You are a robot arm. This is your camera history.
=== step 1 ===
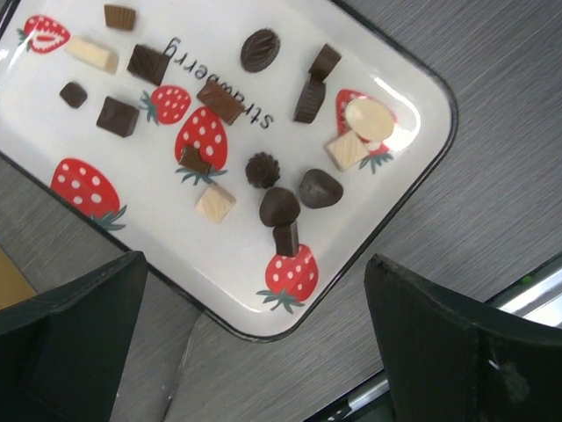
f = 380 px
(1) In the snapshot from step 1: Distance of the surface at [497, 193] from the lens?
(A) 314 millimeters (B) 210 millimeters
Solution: A
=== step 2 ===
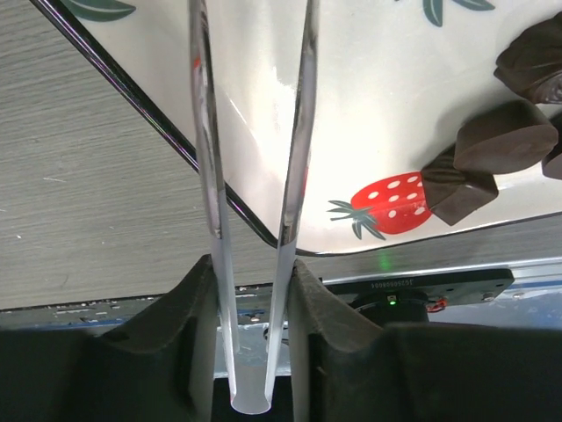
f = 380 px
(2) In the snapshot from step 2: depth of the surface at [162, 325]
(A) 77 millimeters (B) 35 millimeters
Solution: A
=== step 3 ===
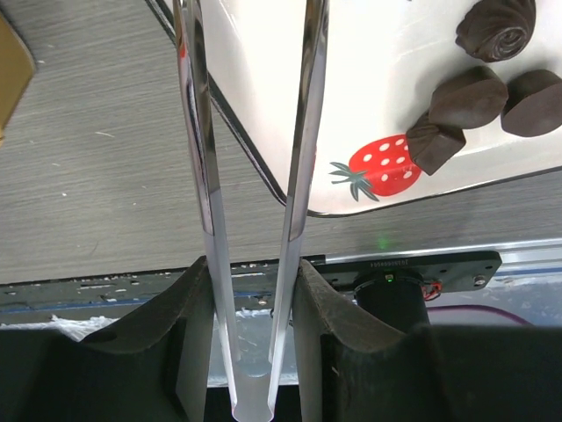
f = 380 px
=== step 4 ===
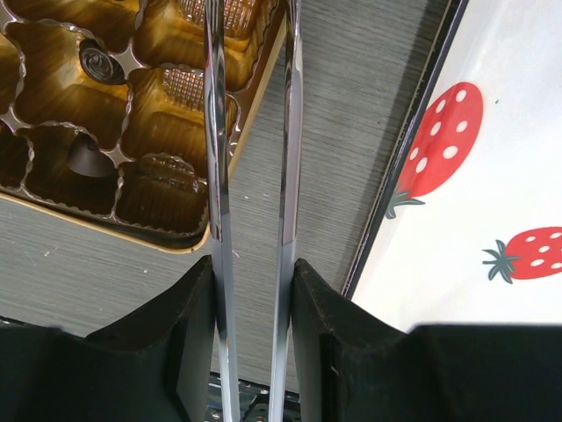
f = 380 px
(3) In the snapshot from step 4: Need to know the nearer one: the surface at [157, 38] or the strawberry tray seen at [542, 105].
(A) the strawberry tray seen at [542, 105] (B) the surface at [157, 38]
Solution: B
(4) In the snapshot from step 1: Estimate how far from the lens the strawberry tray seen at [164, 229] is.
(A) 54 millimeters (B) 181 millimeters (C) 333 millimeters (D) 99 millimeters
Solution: C
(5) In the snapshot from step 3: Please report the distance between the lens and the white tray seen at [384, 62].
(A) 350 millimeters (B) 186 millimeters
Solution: B
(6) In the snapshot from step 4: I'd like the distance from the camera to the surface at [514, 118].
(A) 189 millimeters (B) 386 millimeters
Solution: A
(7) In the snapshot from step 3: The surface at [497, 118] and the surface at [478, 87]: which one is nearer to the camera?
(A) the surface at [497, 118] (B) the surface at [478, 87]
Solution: B
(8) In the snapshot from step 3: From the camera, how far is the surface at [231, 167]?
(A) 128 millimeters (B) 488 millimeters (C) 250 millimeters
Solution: C
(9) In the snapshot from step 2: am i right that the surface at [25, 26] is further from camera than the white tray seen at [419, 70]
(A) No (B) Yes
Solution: A
